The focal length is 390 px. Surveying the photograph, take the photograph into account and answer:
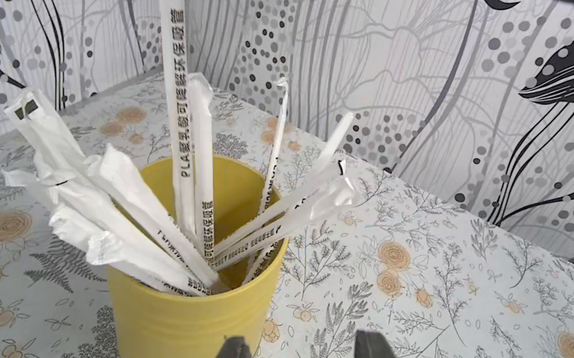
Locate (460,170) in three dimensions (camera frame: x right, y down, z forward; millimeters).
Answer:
(263, -14, 589)

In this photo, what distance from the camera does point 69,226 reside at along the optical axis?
16.6 cm

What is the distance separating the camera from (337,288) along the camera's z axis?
42.6 centimetres

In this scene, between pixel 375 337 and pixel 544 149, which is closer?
pixel 375 337

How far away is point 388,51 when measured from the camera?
550 millimetres

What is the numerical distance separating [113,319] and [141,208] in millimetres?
205

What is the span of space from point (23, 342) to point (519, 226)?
2.012 ft

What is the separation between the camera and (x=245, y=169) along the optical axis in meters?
0.29

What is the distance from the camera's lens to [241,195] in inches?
12.17

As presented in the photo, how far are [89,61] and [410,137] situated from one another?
501 millimetres

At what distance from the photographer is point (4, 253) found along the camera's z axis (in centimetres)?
38.4

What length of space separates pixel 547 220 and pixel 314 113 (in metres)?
0.38

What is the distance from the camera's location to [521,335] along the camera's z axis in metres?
0.43

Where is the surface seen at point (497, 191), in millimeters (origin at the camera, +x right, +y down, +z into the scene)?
(312, 14, 577)

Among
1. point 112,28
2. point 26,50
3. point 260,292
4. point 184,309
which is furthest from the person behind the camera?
point 112,28

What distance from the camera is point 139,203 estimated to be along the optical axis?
197 mm

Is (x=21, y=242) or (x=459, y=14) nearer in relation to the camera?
(x=21, y=242)

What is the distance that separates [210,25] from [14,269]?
1.498 feet

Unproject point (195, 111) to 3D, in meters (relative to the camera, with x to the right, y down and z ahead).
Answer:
(-0.047, -0.034, 0.205)

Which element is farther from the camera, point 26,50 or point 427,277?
point 26,50

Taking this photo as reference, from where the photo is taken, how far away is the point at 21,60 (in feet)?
1.63

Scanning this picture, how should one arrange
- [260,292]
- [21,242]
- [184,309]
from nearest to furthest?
[184,309]
[260,292]
[21,242]

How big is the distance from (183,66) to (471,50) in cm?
43.6
